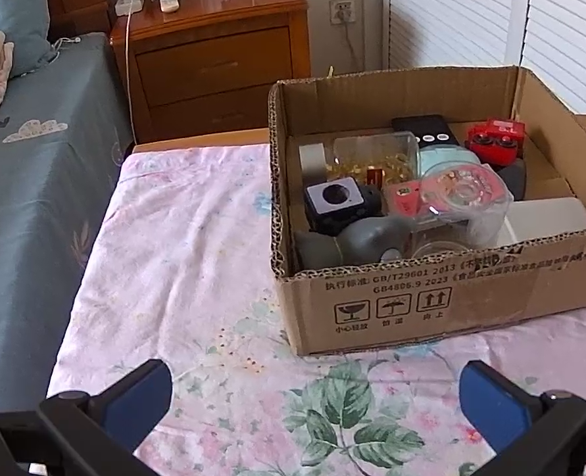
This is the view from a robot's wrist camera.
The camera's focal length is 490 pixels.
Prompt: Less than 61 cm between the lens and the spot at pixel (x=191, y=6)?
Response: no

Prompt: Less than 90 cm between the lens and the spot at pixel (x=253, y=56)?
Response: no

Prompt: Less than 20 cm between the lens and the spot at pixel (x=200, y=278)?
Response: no

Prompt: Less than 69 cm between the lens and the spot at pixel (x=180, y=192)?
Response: yes

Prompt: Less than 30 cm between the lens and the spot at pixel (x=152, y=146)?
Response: no

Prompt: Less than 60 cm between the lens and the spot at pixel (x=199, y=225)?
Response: yes

